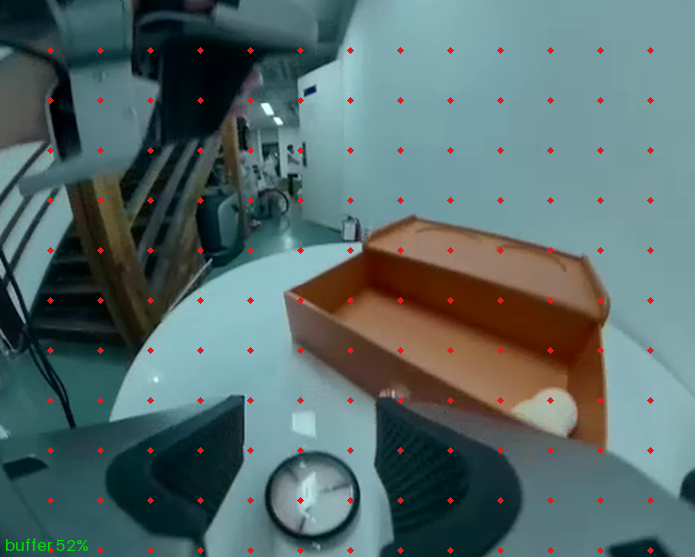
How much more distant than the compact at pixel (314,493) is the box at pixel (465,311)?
About 14.0 centimetres
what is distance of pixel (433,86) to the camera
About 66.3 centimetres
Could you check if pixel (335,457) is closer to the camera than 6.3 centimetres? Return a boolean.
False
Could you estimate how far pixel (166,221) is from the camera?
About 145.4 centimetres
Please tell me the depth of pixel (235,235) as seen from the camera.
About 231.3 centimetres
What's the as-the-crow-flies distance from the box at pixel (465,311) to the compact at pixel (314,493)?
About 20.8 centimetres
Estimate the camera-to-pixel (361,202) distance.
About 189.5 centimetres
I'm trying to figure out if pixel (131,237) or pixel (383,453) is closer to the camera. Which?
Pixel (383,453)
